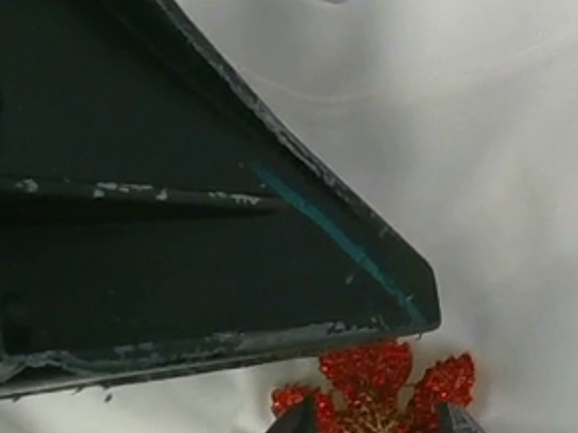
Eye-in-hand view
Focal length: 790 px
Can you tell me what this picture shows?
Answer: A scuffed black piece with a teal streak juts in from the left over a pale surface, with a glittery red, petal-like ornament at the bottom.
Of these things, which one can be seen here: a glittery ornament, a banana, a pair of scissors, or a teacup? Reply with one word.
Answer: Ornament
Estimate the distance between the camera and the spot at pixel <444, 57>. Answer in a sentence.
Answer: The spot at pixel <444, 57> sits about 18.0 cm away.
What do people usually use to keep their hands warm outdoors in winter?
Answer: Gloves or mittens
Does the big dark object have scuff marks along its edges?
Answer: Yes, it's scuffed and worn.
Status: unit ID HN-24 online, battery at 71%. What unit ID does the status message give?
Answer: HN-24
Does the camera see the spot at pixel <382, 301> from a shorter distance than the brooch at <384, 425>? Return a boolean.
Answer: true
